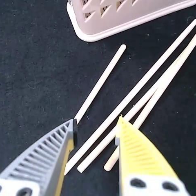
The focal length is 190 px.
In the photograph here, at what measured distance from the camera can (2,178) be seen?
0.247ft

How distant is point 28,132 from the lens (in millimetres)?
166

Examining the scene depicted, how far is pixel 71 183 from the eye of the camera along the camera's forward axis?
149mm

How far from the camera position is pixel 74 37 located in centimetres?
20.0

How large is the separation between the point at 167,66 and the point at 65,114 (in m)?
0.11

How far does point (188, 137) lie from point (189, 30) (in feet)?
0.34

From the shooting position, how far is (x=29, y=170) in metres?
0.08

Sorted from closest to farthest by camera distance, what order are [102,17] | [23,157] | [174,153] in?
[23,157], [174,153], [102,17]

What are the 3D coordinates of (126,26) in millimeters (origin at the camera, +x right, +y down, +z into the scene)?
(29, -74, 195)

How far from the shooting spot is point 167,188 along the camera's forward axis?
8.0 centimetres

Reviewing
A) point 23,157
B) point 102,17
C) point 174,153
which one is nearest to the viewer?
point 23,157

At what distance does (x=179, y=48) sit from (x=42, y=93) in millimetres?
139

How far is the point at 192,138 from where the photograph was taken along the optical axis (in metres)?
0.15

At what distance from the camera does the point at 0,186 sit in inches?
2.72

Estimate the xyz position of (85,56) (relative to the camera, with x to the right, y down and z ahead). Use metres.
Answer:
(-0.012, -0.042, 0.190)

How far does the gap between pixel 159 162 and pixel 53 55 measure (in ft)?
0.48

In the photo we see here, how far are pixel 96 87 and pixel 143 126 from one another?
55 mm

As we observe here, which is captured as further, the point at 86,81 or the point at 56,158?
the point at 86,81

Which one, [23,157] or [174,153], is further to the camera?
[174,153]

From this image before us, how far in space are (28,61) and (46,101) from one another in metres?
0.05

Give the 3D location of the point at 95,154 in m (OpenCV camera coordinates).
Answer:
(-0.002, 0.046, 0.153)

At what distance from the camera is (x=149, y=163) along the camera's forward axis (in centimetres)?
9.5

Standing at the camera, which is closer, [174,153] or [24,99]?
[174,153]
